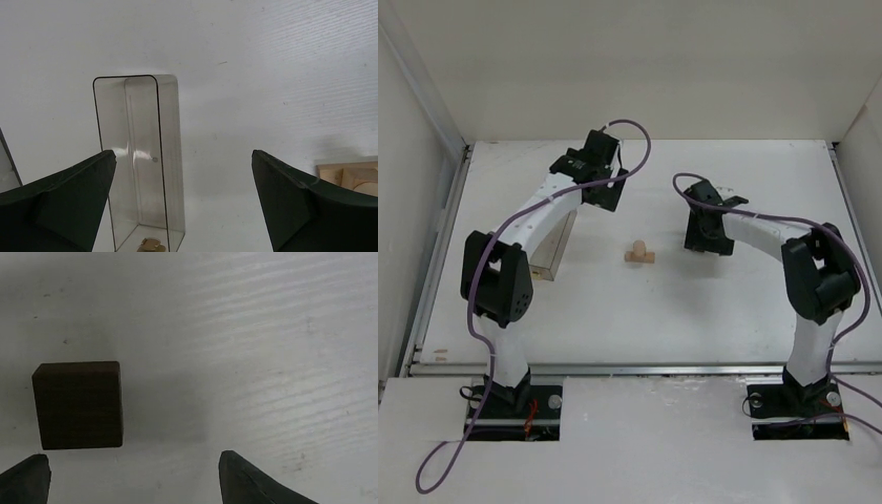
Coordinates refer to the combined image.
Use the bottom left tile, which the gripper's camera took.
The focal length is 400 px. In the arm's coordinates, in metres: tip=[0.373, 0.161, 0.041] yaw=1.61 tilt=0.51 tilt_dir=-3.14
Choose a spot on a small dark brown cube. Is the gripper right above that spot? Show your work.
Small dark brown cube: at (78, 406)
Spot straight below the gripper: (134, 442)
Offset right in the image ≈ -0.019 m
Offset up in the image ≈ 0.022 m
Image right, in the arm's axes = (cos(yaw), sin(yaw)) = (cos(1.61), sin(1.61)) = (-0.039, 0.999)
Image up, in the arm's axes = (-sin(yaw), cos(yaw)) = (-0.999, -0.039)
Move = offset right × image right + offset up × image up = -0.019 × (-0.039, 0.999) + 0.022 × (-0.999, -0.039) = (-0.021, -0.020) m
New position = tip + move = (0.373, 0.161) + (-0.021, -0.020) = (0.352, 0.141) m
Length of the move = √((-0.021)² + (-0.020)²) = 0.029 m
Lined up (within 0.02 m)? 0.029 ≥ 0.02, so no
